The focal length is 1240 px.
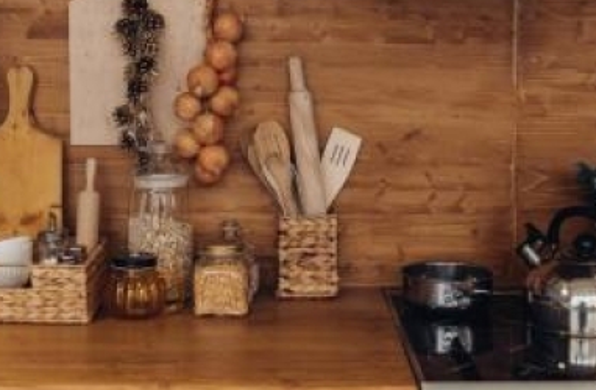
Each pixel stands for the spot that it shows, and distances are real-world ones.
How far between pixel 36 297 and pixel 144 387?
0.43 metres

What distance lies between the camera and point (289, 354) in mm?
2106

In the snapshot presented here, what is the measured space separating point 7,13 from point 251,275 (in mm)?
741

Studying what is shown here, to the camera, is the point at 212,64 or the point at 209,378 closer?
the point at 209,378

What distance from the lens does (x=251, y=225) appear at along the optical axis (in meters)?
2.60

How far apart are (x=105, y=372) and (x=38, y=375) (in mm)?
104

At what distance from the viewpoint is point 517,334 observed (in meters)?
2.30

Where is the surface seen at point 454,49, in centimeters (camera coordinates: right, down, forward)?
(33, -30, 257)

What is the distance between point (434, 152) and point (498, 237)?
0.23 metres

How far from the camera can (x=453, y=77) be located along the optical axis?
2575 millimetres

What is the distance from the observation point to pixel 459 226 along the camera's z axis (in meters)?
2.61

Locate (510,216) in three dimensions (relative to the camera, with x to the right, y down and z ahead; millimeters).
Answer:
(448, 44, 2608)

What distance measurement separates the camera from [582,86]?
2.59m

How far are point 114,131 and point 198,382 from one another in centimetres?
77

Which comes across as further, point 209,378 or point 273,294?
point 273,294

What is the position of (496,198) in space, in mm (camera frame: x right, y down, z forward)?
(418, 8, 2604)

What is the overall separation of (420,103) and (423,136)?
0.07 metres

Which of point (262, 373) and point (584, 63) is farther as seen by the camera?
point (584, 63)

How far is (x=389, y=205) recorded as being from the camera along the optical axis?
2598mm

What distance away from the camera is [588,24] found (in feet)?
8.46

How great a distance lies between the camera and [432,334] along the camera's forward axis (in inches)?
89.3
